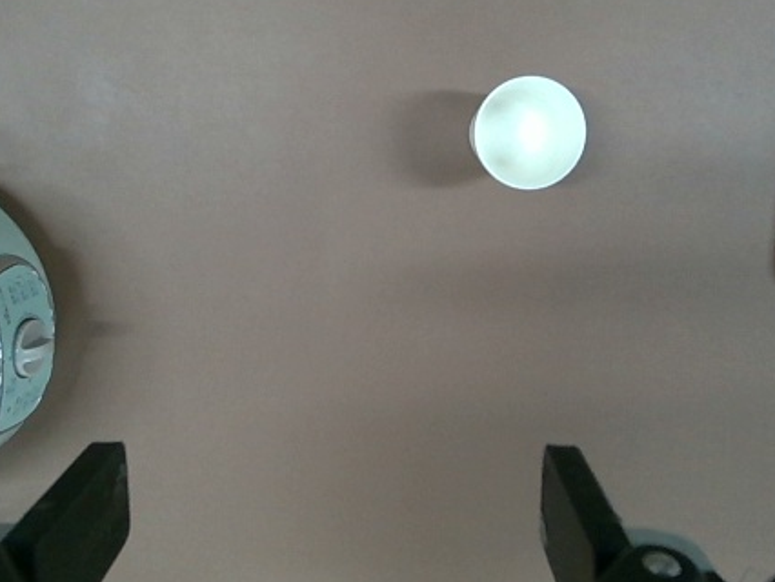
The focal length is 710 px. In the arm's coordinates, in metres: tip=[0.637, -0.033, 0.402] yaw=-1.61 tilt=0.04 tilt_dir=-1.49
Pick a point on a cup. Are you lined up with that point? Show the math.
Cup: pixel (528, 128)
Going straight down, the gripper lands at: (347, 252)
Offset right in the image: about 0.134 m
Offset up in the image: about 0.094 m
Image right, in the arm's axes = (cos(yaw), sin(yaw)) = (cos(-1.61), sin(-1.61)) = (-0.039, -0.999)
Image up, in the arm's axes = (-sin(yaw), cos(yaw)) = (0.999, -0.039)
Move = offset right * image right + offset up * image up = 0.134 * (-0.039, -0.999) + 0.094 * (0.999, -0.039) = (0.089, -0.138) m
New position = tip + move = (0.637, -0.033) + (0.089, -0.138) = (0.726, -0.171) m
Distance to move = sqrt(0.089^2 + (-0.138)^2) = 0.164 m
Lined up (within 0.02 m)? 0.164 >= 0.02, so no
